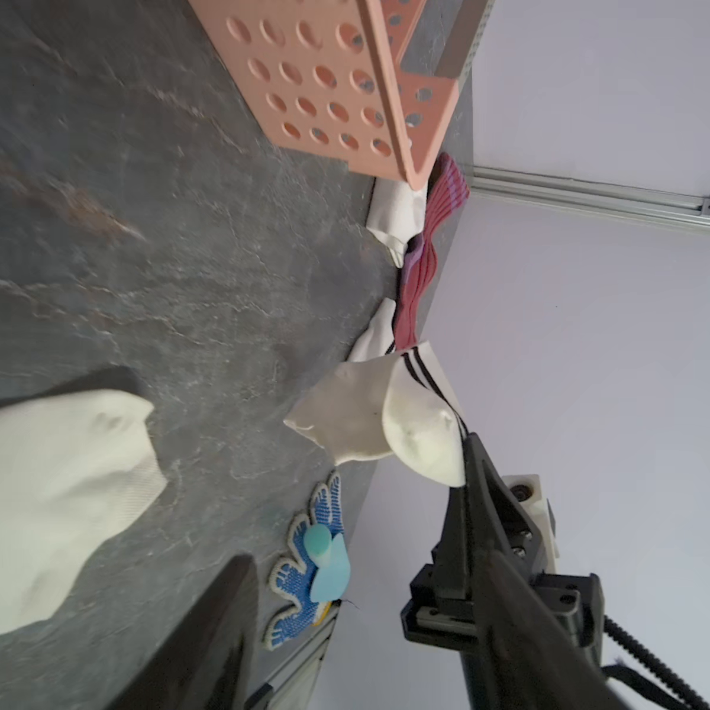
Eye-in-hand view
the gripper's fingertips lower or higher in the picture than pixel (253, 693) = higher
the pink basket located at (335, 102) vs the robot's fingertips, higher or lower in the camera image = higher
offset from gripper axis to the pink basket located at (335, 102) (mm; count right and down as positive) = -9, -99
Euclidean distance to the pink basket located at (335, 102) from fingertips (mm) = 154
